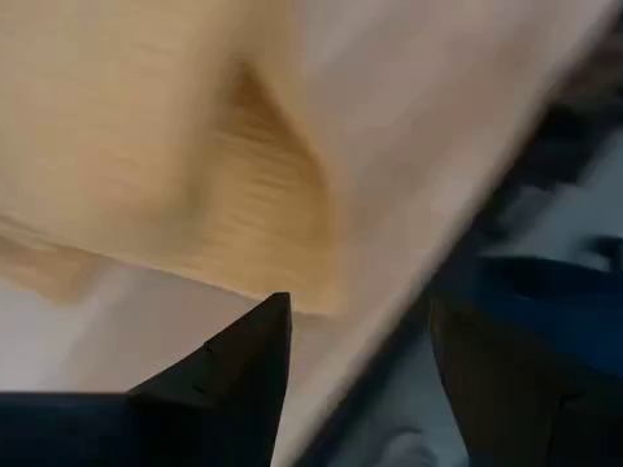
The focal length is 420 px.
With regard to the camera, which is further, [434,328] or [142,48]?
[142,48]

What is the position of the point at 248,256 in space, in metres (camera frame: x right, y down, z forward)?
(-0.027, 0.010, 0.179)

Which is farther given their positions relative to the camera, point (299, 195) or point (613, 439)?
point (299, 195)

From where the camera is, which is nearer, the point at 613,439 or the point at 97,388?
the point at 613,439

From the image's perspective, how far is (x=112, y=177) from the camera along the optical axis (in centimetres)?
16.8

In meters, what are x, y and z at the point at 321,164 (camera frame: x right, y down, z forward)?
(0.004, -0.031, 0.190)

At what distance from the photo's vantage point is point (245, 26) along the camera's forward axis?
0.610 ft

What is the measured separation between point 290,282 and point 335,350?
0.037 meters

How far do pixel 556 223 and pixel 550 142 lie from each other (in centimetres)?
4.3

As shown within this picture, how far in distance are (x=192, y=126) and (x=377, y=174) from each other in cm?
8.5

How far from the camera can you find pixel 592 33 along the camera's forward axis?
236 mm

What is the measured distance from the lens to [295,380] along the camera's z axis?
0.593 feet

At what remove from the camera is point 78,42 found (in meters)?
0.169

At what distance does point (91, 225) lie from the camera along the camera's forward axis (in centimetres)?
16.5

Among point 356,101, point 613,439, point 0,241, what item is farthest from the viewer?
point 356,101

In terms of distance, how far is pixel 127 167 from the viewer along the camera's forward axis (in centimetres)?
17.0

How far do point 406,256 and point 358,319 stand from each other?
0.038 metres

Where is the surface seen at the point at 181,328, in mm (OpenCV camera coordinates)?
(-53, 39, 171)

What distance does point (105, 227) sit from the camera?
166 millimetres

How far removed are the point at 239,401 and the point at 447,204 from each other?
167 millimetres

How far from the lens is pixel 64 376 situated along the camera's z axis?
0.520 feet

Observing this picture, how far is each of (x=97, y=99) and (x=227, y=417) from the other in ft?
0.512

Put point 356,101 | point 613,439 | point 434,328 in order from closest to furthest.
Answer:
point 613,439 → point 434,328 → point 356,101
